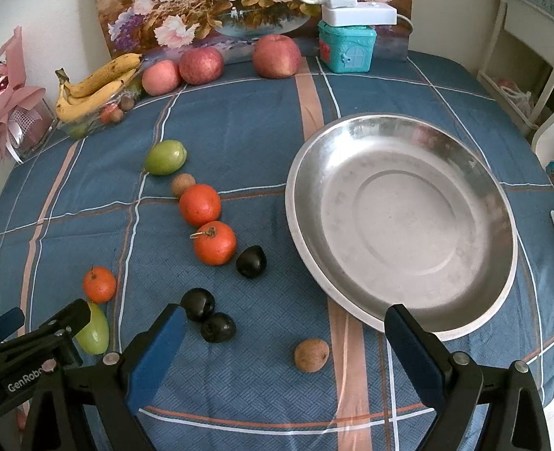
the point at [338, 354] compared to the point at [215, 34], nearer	The point at [338, 354].
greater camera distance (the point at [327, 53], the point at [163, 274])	The point at [327, 53].
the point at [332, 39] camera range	29.1 centimetres.
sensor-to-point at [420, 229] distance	20.4 centimetres.
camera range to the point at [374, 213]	21.6 centimetres.
